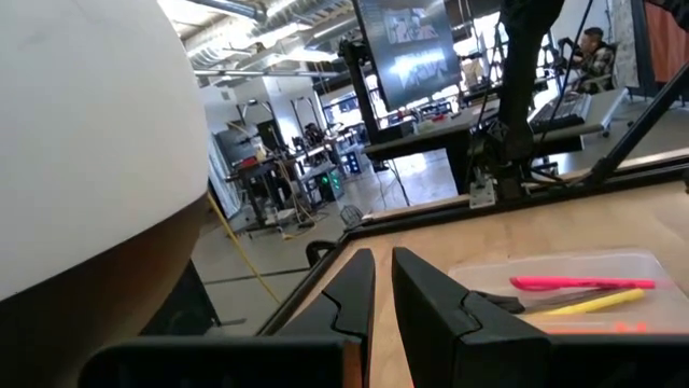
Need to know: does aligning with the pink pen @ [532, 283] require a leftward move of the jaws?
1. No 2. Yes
1. No
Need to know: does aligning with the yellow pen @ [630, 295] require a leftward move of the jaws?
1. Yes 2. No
2. No
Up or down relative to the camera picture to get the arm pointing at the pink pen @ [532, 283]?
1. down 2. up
1. down
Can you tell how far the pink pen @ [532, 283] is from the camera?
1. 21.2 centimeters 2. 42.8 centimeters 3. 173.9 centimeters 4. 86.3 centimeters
2. 42.8 centimeters
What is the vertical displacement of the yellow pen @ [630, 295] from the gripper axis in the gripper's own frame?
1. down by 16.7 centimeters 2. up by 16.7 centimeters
1. down by 16.7 centimeters
